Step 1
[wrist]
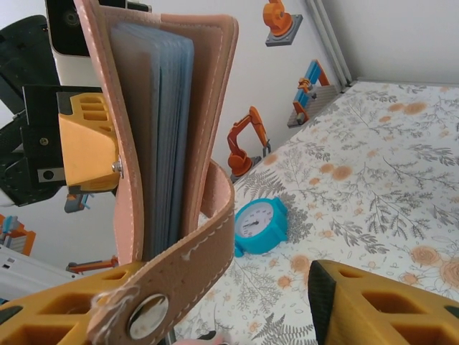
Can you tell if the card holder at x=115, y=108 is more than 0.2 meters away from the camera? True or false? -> false
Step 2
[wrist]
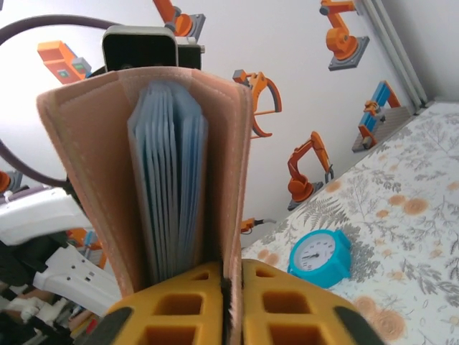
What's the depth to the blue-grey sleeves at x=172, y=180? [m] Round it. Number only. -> 0.07
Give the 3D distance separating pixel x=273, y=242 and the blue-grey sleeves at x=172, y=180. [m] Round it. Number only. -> 0.64
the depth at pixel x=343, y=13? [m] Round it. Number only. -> 0.69
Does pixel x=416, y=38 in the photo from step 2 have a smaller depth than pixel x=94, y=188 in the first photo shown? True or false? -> false
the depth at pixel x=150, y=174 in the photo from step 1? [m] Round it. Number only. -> 0.08
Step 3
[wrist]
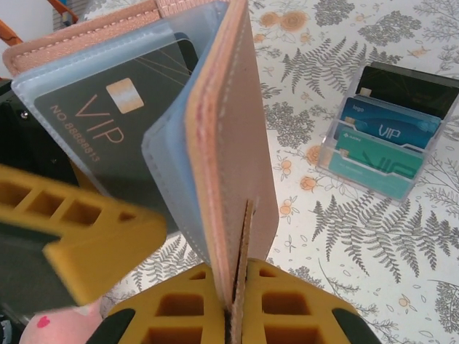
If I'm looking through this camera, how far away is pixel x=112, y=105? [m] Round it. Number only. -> 0.10
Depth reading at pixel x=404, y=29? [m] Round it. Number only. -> 0.38
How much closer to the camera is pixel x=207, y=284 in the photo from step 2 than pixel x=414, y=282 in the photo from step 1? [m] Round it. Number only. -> 0.27
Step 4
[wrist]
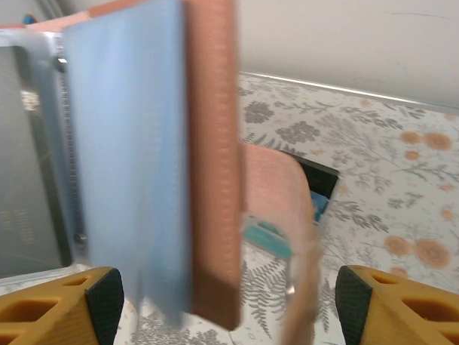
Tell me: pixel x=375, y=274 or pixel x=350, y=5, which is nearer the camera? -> pixel x=375, y=274
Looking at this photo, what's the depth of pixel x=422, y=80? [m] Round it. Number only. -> 0.56
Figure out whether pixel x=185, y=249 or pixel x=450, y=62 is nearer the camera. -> pixel x=185, y=249
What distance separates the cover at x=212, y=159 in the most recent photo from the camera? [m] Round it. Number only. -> 0.08
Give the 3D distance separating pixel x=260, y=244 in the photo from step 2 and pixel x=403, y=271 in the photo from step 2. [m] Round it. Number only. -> 0.35
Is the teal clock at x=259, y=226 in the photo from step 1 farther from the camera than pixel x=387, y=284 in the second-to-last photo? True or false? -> true
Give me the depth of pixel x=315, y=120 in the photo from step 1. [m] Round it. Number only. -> 0.75
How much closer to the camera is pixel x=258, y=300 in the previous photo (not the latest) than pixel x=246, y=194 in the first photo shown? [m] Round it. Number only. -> 0.61
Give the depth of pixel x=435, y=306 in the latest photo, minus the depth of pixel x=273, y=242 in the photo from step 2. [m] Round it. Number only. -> -0.62
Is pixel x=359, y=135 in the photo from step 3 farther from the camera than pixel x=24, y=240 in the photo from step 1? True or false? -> false
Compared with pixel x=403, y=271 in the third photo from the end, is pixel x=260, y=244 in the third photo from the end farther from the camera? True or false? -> true
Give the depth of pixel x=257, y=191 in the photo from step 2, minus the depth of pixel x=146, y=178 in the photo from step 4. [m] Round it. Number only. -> 0.69
